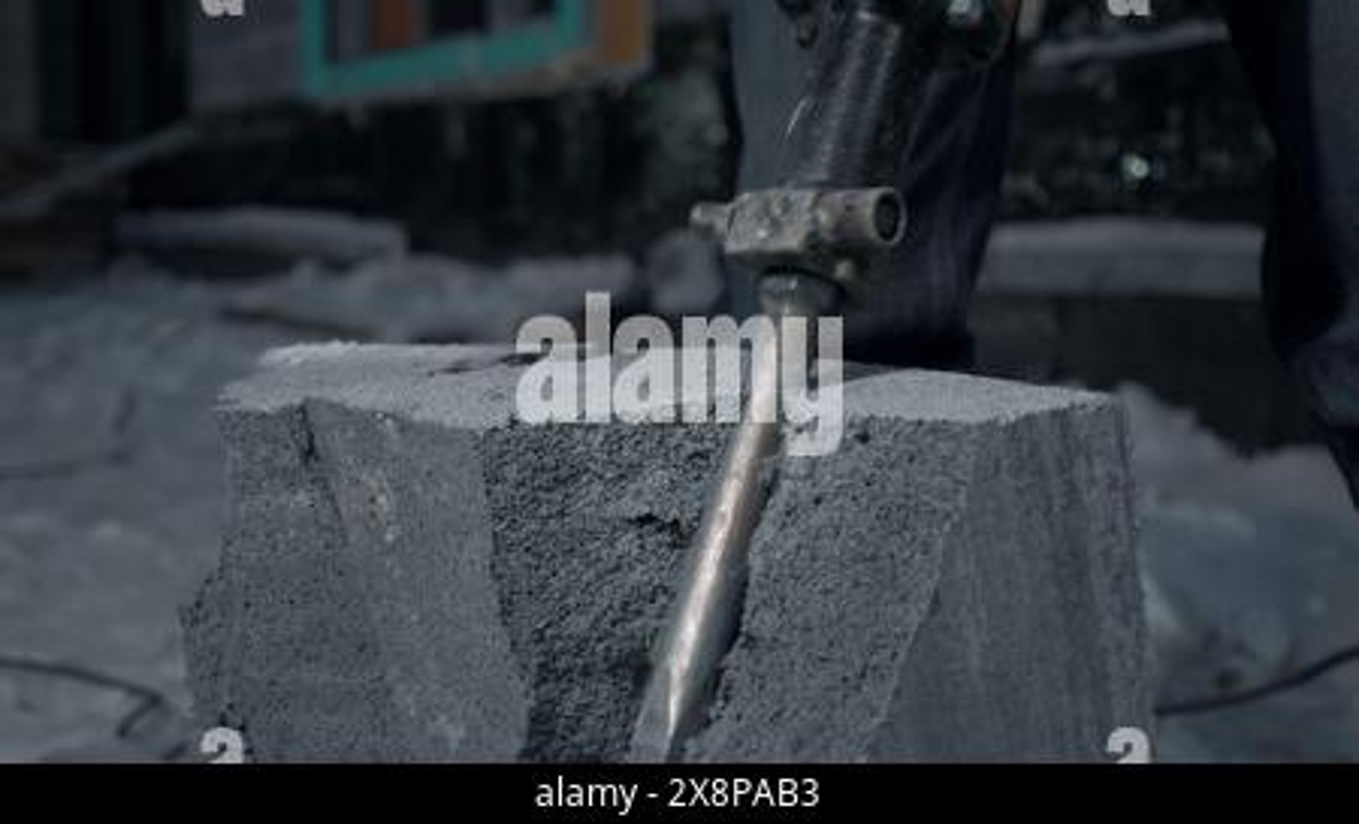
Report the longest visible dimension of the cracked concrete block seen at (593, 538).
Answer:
approx. 18.6 inches
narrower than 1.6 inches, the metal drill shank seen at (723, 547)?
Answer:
yes
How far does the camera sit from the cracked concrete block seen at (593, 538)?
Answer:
approx. 47.7 inches
